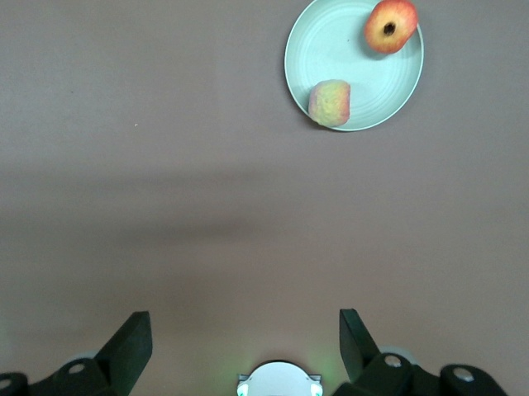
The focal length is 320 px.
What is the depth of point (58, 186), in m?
0.622
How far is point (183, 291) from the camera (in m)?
0.671
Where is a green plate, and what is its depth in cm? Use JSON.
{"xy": [327, 49], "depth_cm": 53.7}
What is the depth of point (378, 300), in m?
0.655
